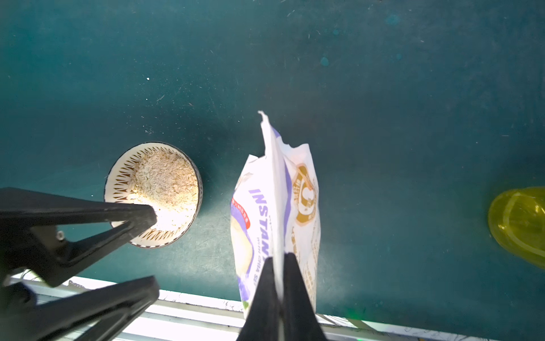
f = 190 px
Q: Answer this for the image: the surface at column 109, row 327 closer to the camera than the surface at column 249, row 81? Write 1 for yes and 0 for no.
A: 1
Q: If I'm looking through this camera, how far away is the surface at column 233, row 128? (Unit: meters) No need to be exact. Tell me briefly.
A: 0.29 metres, roughly.
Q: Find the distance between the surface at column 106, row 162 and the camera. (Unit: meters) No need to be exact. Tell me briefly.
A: The depth is 0.29 metres.
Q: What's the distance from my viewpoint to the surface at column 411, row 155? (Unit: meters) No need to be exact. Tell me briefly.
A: 0.27 metres.
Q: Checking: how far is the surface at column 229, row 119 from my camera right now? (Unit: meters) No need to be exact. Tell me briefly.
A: It's about 0.29 metres away.
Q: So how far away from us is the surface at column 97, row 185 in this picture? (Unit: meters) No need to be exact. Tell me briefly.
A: 0.29 metres.
